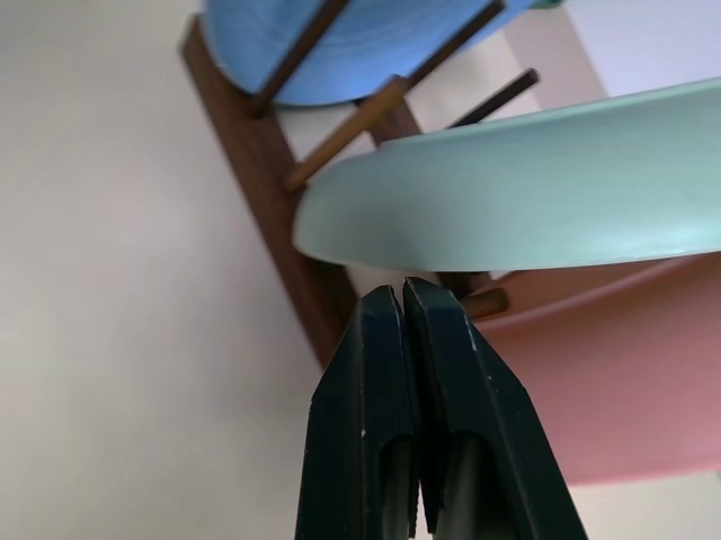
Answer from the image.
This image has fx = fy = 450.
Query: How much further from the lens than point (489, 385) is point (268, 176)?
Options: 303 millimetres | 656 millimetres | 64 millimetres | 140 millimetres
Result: 140 millimetres
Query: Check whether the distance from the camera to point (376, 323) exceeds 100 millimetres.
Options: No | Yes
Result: No
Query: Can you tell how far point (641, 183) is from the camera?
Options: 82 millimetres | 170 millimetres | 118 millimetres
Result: 82 millimetres
